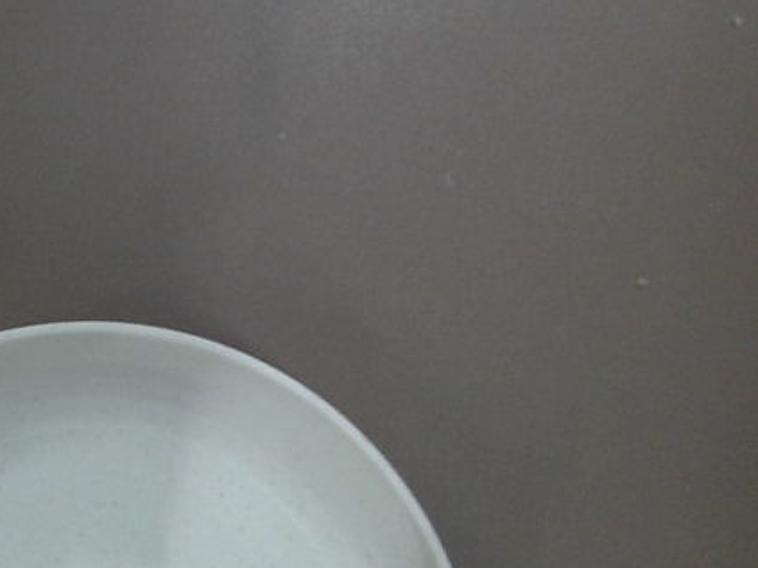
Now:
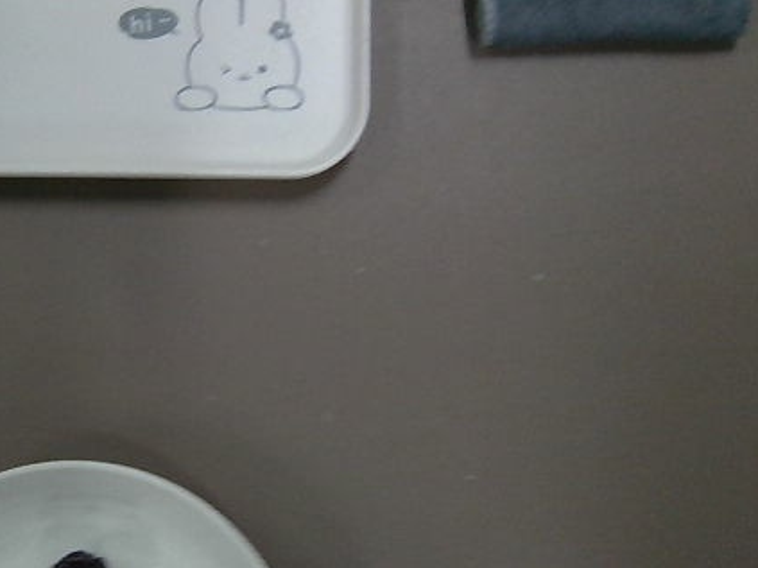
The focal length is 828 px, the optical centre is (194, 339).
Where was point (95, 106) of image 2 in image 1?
out of view
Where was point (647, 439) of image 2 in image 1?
out of view
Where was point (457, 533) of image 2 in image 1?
[614, 350]
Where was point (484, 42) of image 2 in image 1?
out of view
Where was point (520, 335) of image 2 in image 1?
[713, 92]
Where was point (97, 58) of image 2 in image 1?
out of view
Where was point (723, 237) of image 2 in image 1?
out of view
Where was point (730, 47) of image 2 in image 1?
out of view
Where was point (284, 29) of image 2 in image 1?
out of view
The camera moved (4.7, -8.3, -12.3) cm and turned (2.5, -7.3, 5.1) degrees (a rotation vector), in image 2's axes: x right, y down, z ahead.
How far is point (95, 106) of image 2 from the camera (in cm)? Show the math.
Same point in image 1: out of view, so can't triangulate
Estimated depth ≈ 39.1 cm
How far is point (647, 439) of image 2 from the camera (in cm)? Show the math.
Same point in image 1: out of view, so can't triangulate
Estimated depth ≈ 36.0 cm
